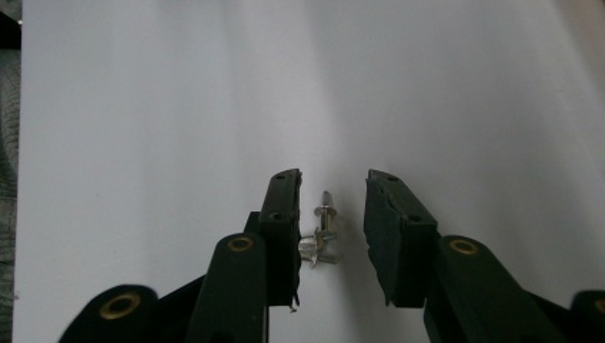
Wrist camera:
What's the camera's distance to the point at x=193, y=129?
About 15.5 cm
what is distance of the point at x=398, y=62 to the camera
About 14.7 cm
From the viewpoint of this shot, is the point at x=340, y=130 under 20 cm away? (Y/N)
Y
